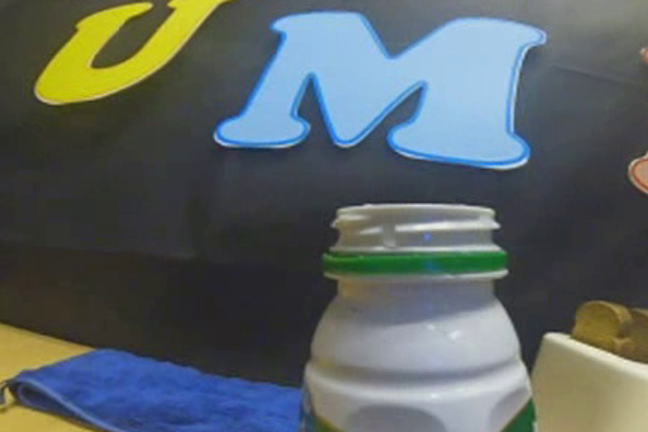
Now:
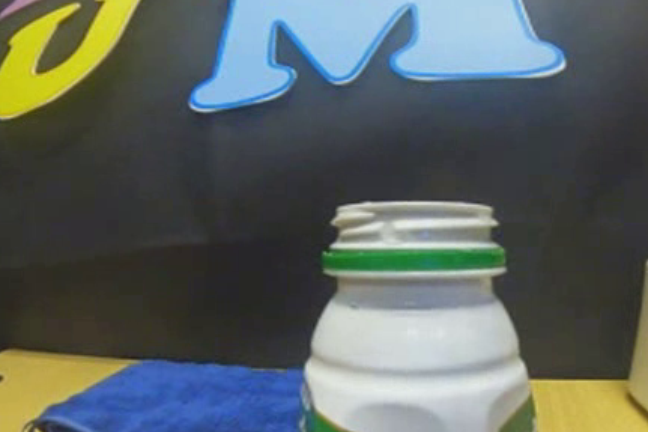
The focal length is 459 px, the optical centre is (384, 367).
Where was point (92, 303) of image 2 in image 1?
[75, 289]
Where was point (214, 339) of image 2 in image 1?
[174, 343]
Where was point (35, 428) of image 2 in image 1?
[6, 387]
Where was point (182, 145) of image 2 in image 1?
[196, 169]
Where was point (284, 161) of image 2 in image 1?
[273, 205]
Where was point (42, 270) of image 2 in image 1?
[39, 247]
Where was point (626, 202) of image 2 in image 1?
[546, 285]
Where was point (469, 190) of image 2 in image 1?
hidden
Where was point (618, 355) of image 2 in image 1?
hidden
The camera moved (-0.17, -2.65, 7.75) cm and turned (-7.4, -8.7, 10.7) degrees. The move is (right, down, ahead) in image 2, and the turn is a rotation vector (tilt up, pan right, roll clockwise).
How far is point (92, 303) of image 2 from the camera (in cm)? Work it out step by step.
Match in image 1: (75, 289)
Lens distortion: too large to triangulate
Depth by eye ≈ 48.0 cm
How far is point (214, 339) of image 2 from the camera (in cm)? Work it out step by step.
Match in image 1: (174, 343)
Lens distortion: too large to triangulate
Depth by eye ≈ 47.1 cm
